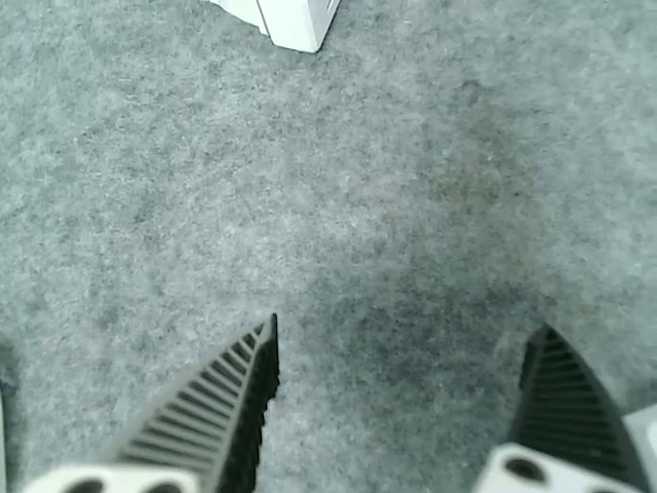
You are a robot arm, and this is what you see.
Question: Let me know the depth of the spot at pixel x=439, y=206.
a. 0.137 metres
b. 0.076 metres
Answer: a

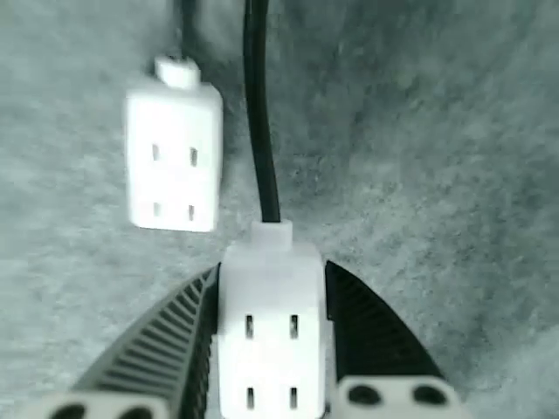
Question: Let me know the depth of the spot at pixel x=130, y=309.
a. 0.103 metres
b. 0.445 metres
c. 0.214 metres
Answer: c

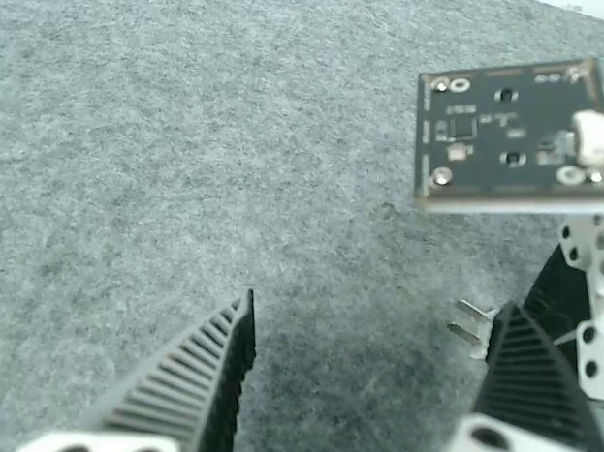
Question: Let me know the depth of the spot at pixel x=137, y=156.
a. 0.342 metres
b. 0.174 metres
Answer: b

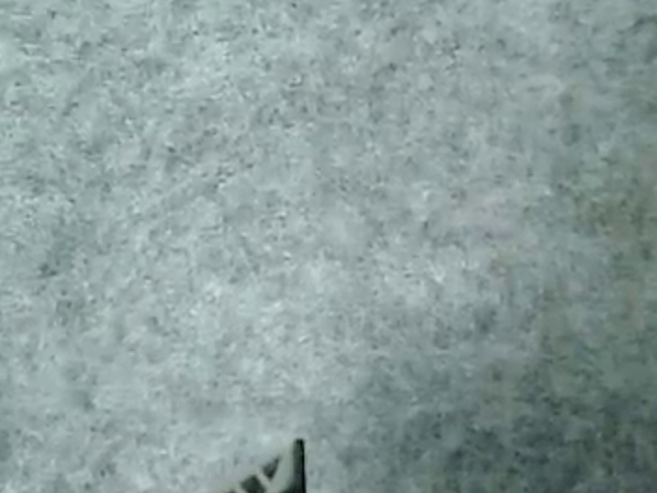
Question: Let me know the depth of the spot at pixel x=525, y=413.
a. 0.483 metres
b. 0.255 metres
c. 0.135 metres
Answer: c

